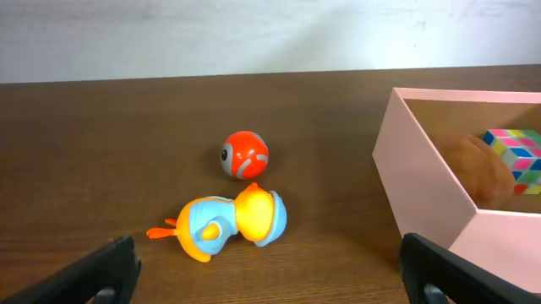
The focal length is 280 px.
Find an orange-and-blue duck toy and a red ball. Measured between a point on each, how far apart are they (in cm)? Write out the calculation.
Orange-and-blue duck toy: at (215, 216), depth ≈ 23.7 cm
Red ball: at (245, 151), depth ≈ 31.0 cm
Difference in the image plane ≈ 6.0 cm
Depth difference = 31.0 − 23.7 = 7.3 cm
Distance = √(difference in the image plane² + depth difference²) = √(6.0² + 7.3²) = 9.4 cm
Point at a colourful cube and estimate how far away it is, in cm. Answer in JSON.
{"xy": [516, 143], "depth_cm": 30.8}
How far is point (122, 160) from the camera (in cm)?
37.4
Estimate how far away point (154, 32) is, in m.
0.547
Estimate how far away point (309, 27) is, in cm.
57.2
